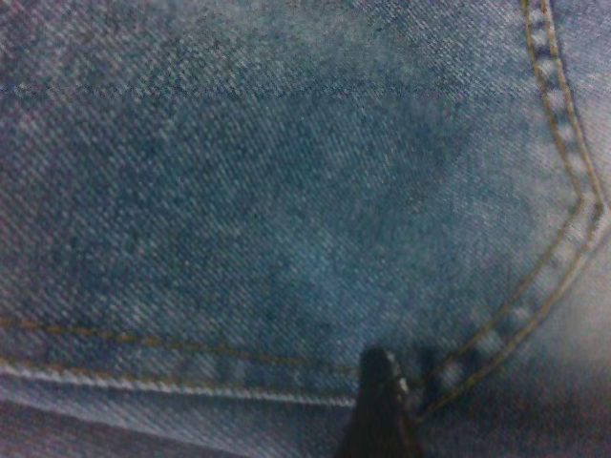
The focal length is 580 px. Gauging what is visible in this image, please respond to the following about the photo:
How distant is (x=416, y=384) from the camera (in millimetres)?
108
